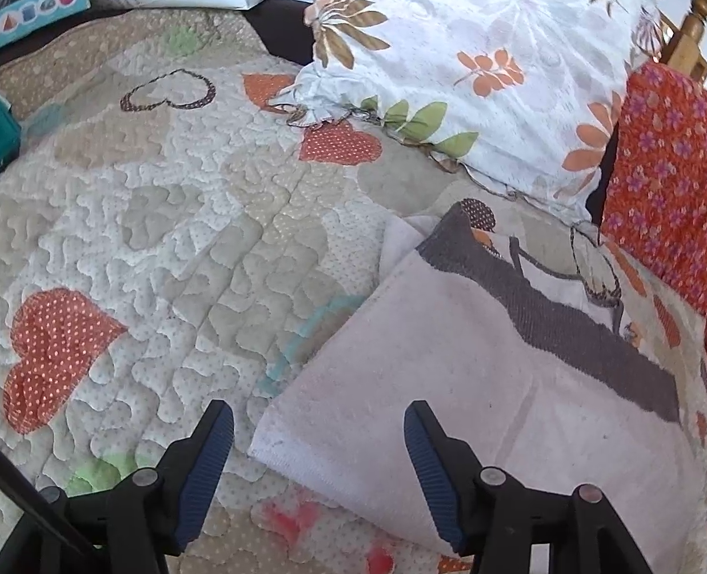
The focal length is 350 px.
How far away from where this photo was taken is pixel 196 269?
0.681ft

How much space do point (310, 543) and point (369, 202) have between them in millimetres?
262

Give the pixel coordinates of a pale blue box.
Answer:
(20, 19)

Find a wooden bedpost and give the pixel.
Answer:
[701, 8]

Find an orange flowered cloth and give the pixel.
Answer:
(690, 190)

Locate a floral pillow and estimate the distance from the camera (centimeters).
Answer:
(467, 48), 31.5 centimeters

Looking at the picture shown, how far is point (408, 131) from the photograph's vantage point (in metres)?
0.37

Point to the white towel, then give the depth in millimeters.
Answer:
[467, 390], 194 millimeters

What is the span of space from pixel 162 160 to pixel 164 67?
0.738 ft

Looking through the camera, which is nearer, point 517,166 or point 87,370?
point 87,370

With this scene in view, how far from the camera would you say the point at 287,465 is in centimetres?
14.5

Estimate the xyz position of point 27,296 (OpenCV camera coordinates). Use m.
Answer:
(-0.208, 0.001, 0.151)

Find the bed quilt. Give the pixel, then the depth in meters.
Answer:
(187, 252), 0.211 meters

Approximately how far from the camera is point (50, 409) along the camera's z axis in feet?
0.41

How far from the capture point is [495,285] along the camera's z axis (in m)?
0.27

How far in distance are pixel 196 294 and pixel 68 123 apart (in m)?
0.27

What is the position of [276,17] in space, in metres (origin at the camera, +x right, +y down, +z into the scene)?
(-0.107, -0.431, 0.424)

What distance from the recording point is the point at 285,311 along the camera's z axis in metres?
0.22

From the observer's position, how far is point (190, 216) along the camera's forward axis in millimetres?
229

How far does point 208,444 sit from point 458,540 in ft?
0.23

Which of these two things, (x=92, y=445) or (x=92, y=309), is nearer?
(x=92, y=445)

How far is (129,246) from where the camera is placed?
200 mm

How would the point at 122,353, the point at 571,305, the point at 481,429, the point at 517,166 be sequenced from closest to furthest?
the point at 122,353
the point at 481,429
the point at 571,305
the point at 517,166
